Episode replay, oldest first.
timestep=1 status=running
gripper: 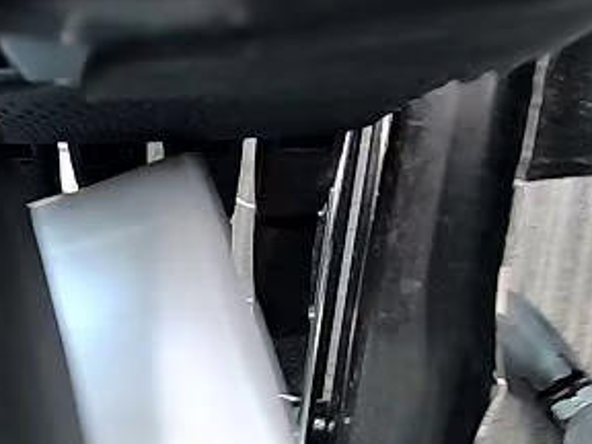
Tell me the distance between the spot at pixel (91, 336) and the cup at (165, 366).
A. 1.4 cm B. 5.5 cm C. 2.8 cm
A
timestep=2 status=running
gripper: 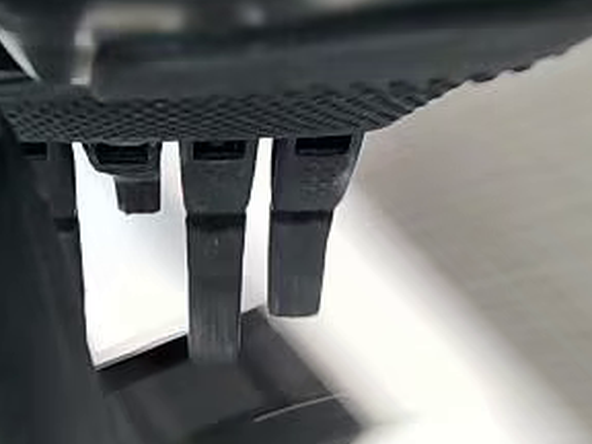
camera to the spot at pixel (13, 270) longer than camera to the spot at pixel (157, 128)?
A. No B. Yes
A
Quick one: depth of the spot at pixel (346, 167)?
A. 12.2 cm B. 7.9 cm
A
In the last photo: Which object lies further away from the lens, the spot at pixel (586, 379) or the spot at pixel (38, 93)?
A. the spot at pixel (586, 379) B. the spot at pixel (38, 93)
A
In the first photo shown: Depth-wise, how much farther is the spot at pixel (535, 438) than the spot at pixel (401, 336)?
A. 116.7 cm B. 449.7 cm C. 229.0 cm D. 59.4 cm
D
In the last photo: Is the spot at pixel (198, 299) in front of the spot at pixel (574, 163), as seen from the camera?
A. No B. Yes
B
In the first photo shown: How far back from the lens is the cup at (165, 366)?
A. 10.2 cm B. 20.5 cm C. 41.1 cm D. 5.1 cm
A
